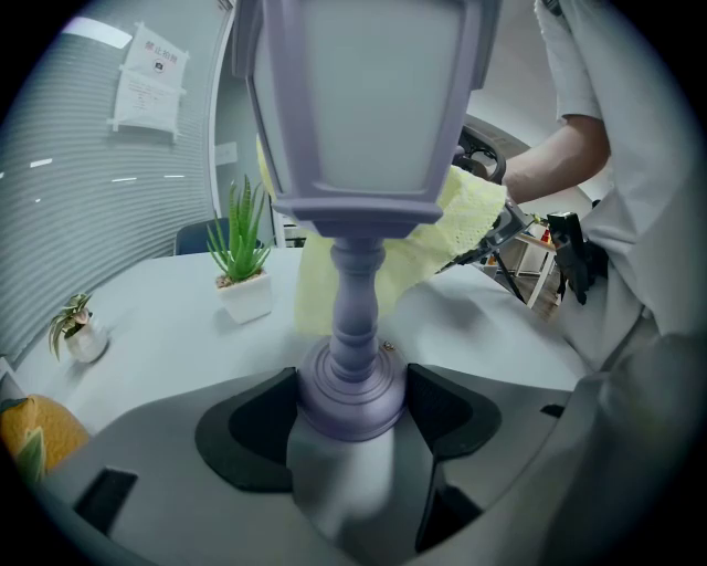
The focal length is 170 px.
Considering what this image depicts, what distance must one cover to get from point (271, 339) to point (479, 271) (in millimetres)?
389

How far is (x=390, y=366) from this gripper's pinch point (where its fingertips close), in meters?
0.018

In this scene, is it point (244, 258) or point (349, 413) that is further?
point (244, 258)

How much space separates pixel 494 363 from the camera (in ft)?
0.384

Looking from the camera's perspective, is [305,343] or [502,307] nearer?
[305,343]

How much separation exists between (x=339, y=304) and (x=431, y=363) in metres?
0.109

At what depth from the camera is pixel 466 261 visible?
146 millimetres

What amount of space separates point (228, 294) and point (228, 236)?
0.714m

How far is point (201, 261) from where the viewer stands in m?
0.313

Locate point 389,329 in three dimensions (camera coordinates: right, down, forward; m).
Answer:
(0.035, 0.045, 0.159)

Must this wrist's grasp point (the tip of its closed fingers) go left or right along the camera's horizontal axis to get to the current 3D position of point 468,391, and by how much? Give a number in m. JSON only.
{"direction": "right", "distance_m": 0.037}

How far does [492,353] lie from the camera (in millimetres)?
127

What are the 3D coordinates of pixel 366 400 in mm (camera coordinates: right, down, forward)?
(6, 62, 78)

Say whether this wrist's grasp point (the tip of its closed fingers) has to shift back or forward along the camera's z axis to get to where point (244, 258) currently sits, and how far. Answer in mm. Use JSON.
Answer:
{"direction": "forward", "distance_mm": 27}

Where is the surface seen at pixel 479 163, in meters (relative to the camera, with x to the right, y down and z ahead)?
(0.114, -0.111, 0.109)

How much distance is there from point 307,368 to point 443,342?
0.407 ft

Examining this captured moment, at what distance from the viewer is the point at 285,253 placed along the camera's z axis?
348 millimetres

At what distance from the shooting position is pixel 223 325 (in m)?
0.147

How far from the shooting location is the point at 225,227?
636mm

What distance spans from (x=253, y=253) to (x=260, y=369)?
10.6cm

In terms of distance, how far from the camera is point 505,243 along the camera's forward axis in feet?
0.386

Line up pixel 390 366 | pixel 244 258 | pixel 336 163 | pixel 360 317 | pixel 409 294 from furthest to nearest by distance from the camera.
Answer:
pixel 409 294 > pixel 244 258 > pixel 390 366 > pixel 360 317 > pixel 336 163

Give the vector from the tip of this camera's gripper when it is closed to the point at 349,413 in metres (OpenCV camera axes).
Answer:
(-0.010, 0.016, -0.034)

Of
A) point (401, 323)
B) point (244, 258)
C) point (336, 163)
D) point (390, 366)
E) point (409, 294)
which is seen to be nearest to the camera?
point (336, 163)

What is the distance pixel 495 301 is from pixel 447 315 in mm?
109

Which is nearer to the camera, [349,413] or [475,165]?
[349,413]

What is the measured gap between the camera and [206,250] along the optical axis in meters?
0.540
